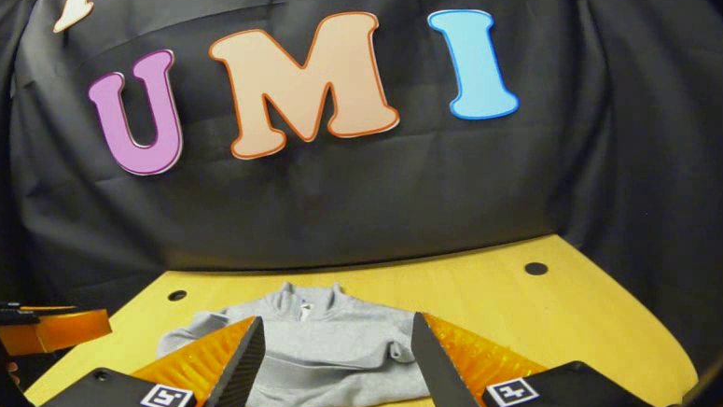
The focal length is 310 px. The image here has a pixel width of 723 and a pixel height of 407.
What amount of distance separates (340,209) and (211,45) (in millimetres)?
505

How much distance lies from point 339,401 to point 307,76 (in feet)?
2.090

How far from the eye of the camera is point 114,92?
45.2 cm

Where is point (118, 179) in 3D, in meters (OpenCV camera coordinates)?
(-0.586, -0.062, 0.549)

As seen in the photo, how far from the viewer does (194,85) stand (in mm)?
523

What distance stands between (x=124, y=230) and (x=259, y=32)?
2.149 feet

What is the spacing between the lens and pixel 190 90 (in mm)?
525

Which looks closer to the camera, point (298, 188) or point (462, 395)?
point (462, 395)

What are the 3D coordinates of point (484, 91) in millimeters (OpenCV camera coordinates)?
(288, -287, 601)

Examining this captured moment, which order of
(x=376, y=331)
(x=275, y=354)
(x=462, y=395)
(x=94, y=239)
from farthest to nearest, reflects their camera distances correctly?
1. (x=94, y=239)
2. (x=376, y=331)
3. (x=275, y=354)
4. (x=462, y=395)

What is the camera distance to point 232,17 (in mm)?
490

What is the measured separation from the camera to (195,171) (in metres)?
0.591

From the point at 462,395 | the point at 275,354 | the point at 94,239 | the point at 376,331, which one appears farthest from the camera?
the point at 94,239

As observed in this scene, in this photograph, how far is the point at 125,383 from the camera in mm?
54

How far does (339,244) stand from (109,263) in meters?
0.658

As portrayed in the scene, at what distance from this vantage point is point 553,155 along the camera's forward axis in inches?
24.56

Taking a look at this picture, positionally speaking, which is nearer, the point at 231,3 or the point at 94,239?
the point at 231,3

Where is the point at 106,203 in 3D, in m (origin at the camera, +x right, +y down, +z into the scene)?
(-0.642, 0.004, 0.555)

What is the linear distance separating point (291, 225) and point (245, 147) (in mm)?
216

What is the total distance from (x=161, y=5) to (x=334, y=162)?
2.027 ft

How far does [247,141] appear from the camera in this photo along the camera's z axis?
57.9cm

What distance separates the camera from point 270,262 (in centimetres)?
67.3
